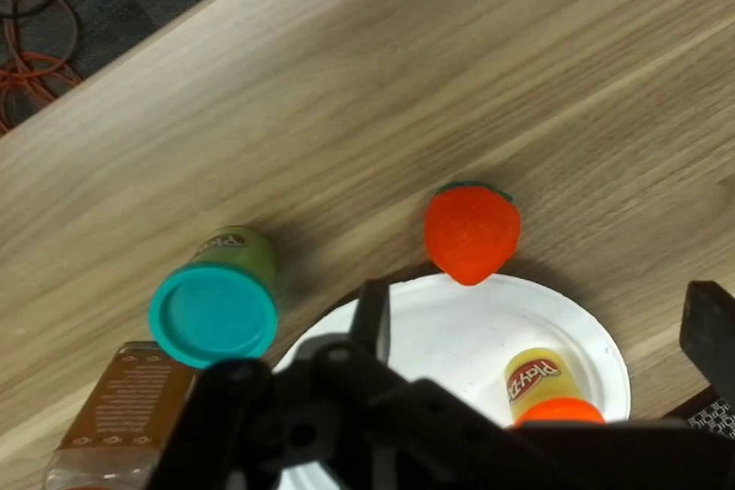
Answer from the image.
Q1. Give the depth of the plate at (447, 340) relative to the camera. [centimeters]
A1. It's 31.4 cm away.

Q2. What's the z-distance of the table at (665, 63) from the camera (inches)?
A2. Estimated at 10.4 in.

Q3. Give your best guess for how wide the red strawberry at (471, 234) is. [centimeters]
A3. I'd estimate 4.5 cm.

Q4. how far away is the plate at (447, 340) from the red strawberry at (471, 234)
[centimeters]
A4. Roughly 9.5 cm.

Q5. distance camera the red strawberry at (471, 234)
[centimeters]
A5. 24.2 cm from the camera.

